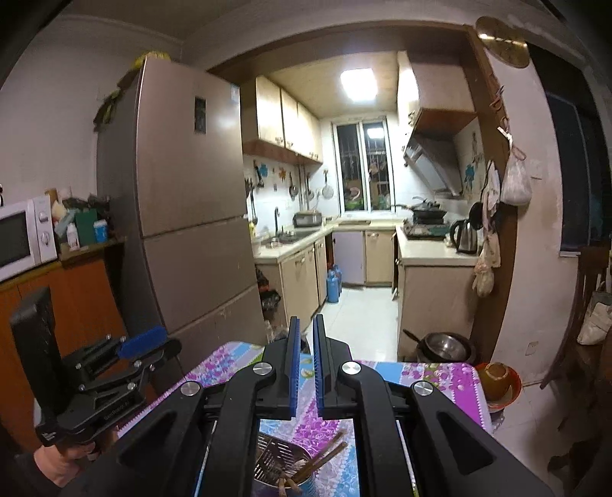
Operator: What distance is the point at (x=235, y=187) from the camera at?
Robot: 101.1 centimetres
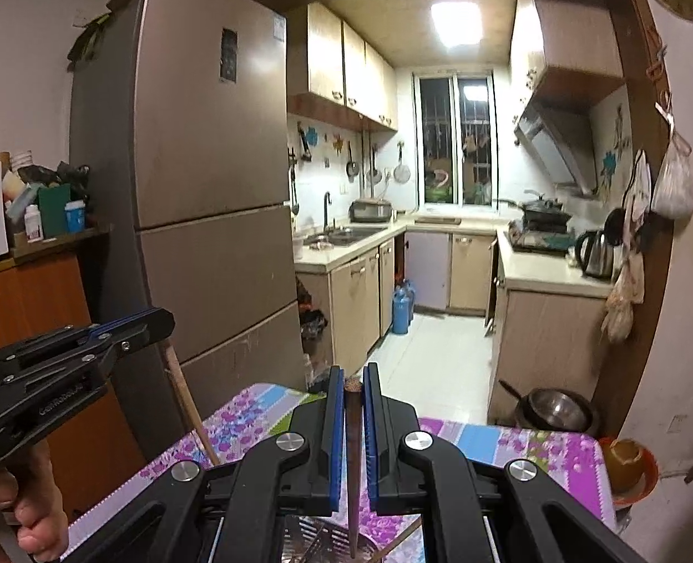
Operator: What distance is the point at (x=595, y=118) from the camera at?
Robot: 132.2 centimetres
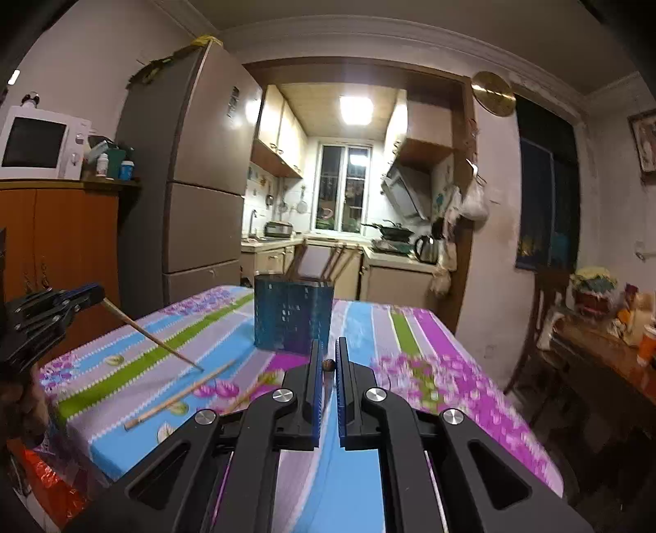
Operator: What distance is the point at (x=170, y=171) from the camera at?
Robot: 74.8 centimetres
